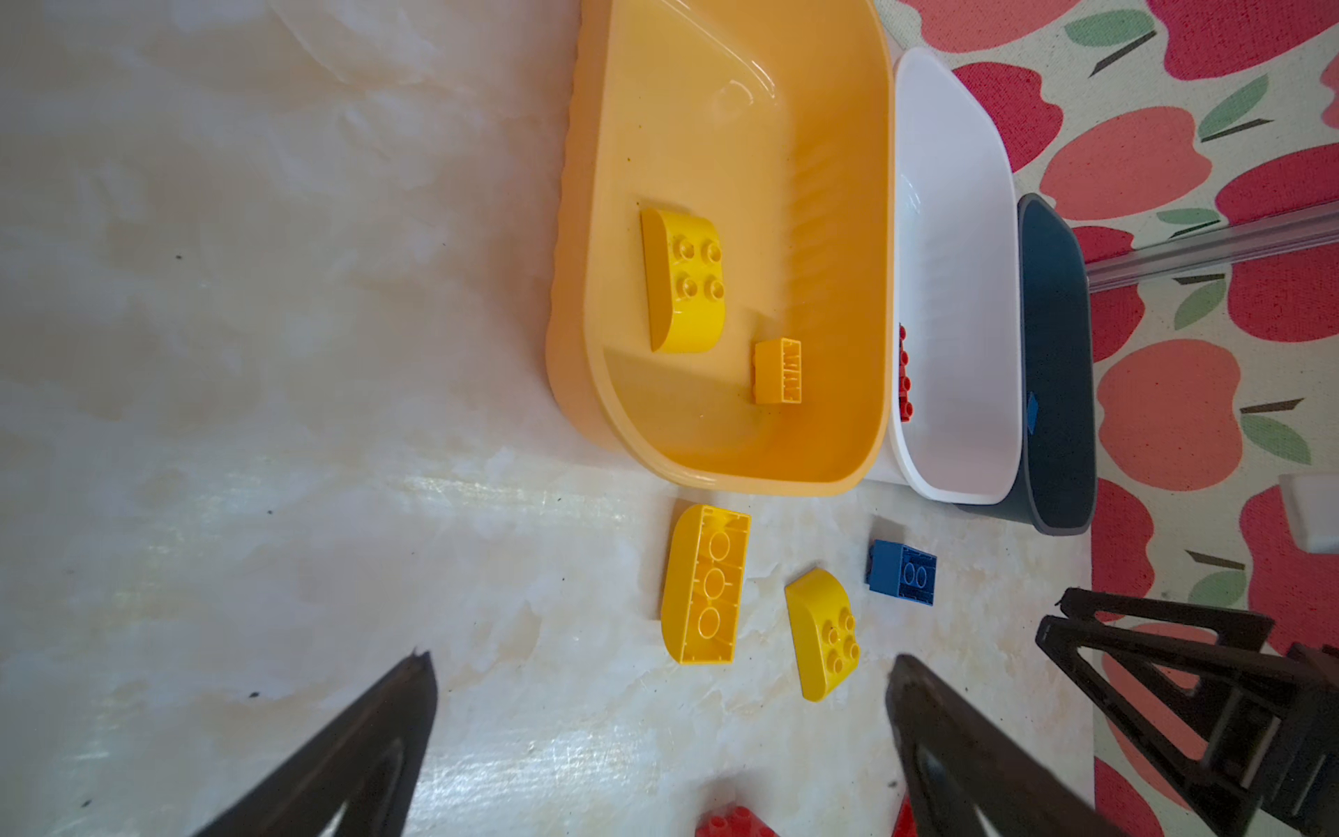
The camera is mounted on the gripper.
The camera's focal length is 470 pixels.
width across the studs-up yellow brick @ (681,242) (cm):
3.6
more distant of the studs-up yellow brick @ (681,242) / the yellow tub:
yellow tub
